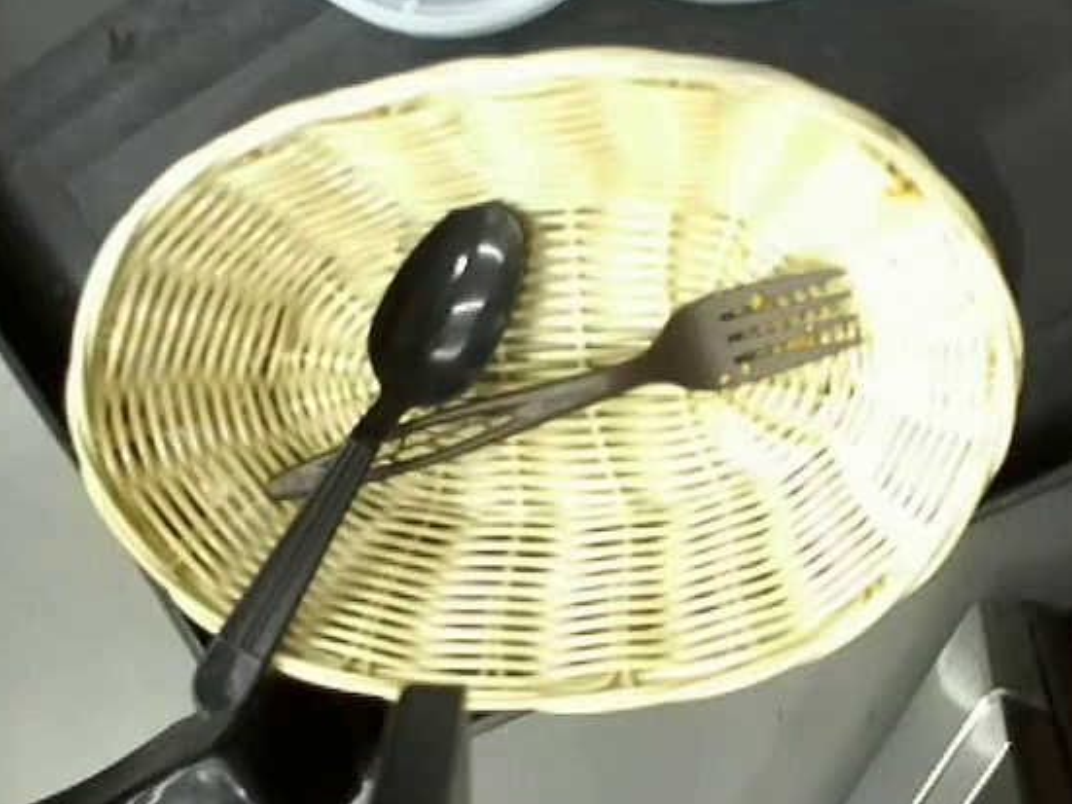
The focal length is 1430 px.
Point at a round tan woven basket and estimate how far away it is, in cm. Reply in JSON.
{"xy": [656, 549], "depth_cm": 40.6}
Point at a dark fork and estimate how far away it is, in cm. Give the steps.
Location: (769, 326)
Endpoints: (397, 427), (850, 306)
Apparent size = √((850 - 397)² + (427 - 306)²) = 469 px
Physical size ≈ 12.8 cm
Distance = focal length × physical size / apparent size = 1430 × 12.8 / 469 = 39.0 cm
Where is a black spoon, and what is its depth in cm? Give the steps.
Location: (440, 316)
Endpoints: (276, 650), (499, 203)
Apparent size = √((499 - 276)² + (650 - 203)²) = 500 px
Physical size ≈ 13.7 cm
Distance = focal length × physical size / apparent size = 1430 × 13.7 / 500 = 39.2 cm
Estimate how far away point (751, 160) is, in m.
0.347
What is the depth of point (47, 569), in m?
1.456
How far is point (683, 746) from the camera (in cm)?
130.8
